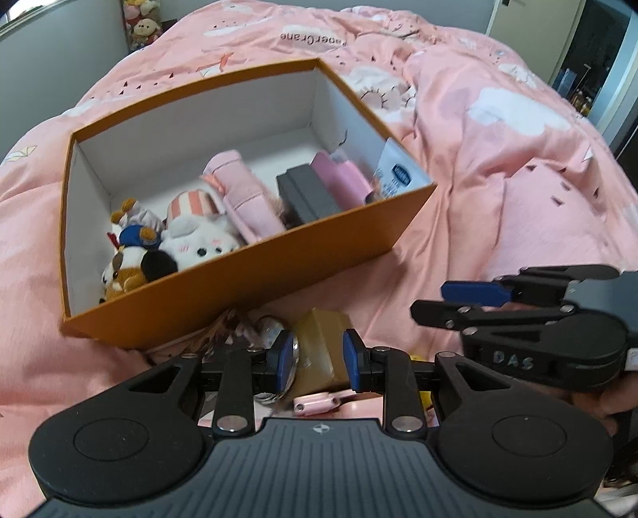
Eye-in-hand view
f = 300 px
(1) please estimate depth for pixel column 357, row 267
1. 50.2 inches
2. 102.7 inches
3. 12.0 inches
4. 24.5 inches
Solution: 3
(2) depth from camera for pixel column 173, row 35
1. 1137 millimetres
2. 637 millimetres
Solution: 2
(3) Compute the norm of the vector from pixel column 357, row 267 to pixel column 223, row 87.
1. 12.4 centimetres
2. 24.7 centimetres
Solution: 2
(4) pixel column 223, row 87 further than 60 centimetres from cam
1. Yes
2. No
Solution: 2
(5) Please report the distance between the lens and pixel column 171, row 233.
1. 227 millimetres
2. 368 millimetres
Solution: 1
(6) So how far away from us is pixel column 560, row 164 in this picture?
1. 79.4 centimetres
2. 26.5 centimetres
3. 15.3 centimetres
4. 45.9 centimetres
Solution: 2
